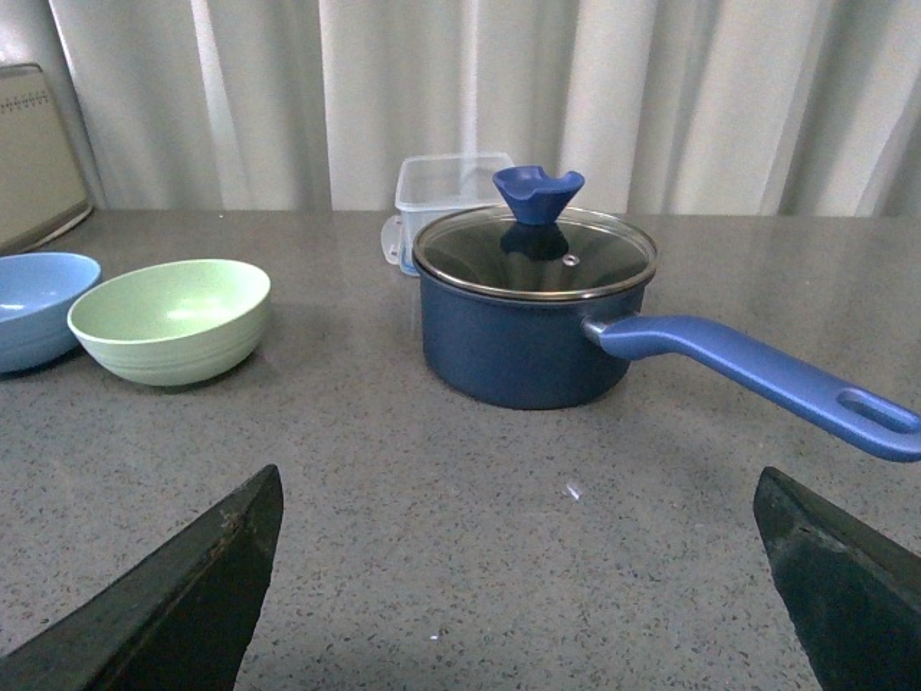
Q: If I wanted my jaws lined up with the pale mint-green matte bowl at (164, 324), how far would I slide sideways? A rough figure will do.
A: 25 centimeters left
Q: How much farther forward along the gripper's pointing direction is the pale mint-green matte bowl at (164, 324) than the fingertips? A rough figure will do.
A: 34 centimeters
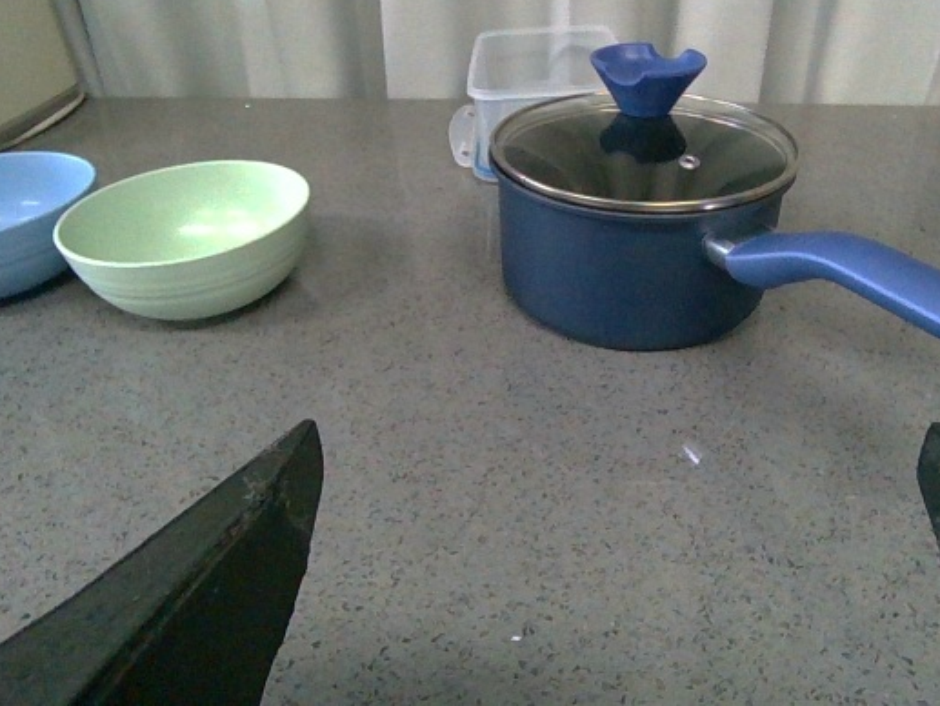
Q: If I wanted my jaws lined up with the pale mint-green matte bowl at (177, 242), how far would I slide sideways? A rough figure will do.
A: 25 centimeters left
Q: How much farther forward along the gripper's pointing direction is the pale mint-green matte bowl at (177, 242) than the fingertips? A rough figure will do.
A: 34 centimeters
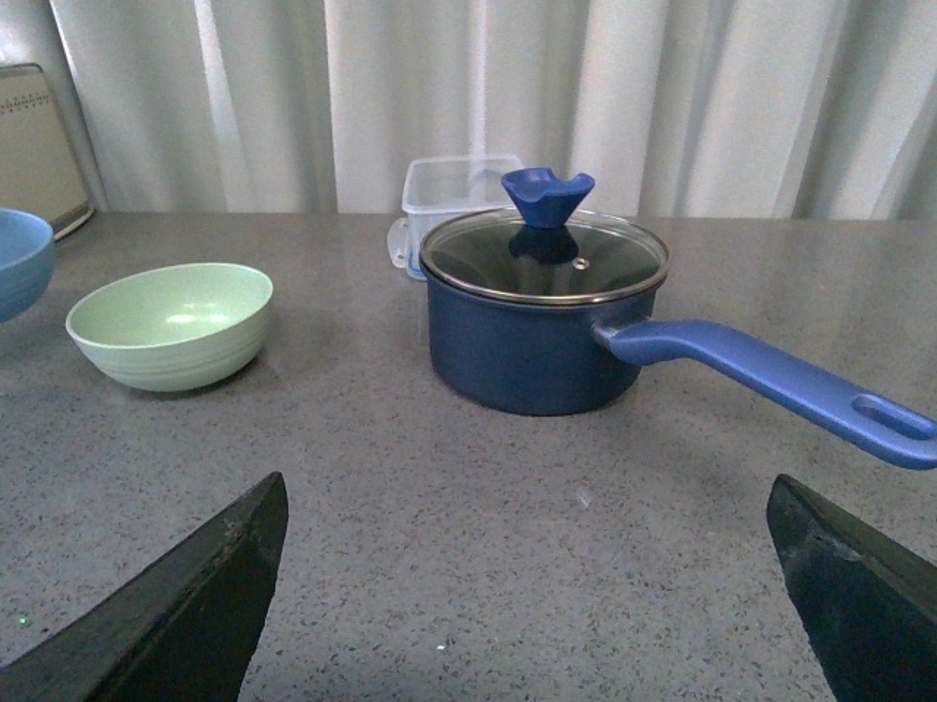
Q: If I wanted my jaws lined up with the blue bowl at (31, 281), how far would I slide sideways? A rough figure will do.
A: 32 centimeters left
Q: How much farther forward along the gripper's pointing direction is the blue bowl at (31, 281) than the fingertips? A rough figure will do.
A: 30 centimeters
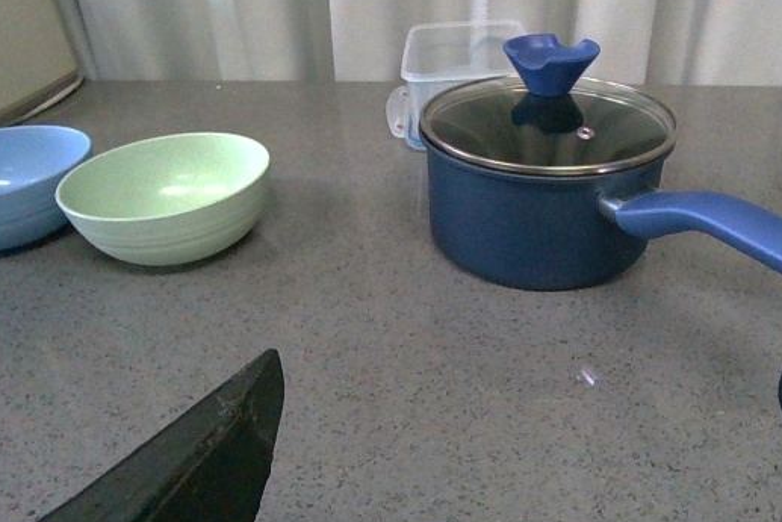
Q: If I wanted my jaws lined up with the pale mint-green matte bowl at (165, 200), how far would I slide sideways? A rough figure will do.
A: 25 centimeters left
Q: How much farther forward along the gripper's pointing direction is the pale mint-green matte bowl at (165, 200) than the fingertips? A rough figure will do.
A: 34 centimeters
